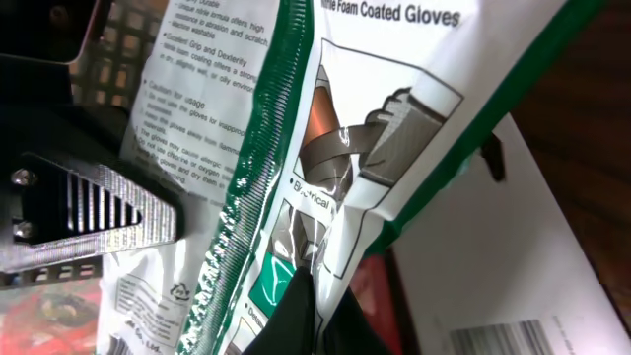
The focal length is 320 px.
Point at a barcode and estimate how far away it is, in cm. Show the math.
Position in the image: (516, 338)
Edges: (451, 337), (545, 337)
Size in pixels = 545 - 451 = 94 px
Actual size ≈ 3.1 cm
Distance from the camera = focal length × actual size / size in pixels = 320 × 3.1 / 94 = 10.6 cm
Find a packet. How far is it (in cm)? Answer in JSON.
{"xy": [392, 84], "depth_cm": 7.7}
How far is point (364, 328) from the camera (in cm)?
6.0
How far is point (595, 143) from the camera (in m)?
0.102
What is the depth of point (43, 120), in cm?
12.1
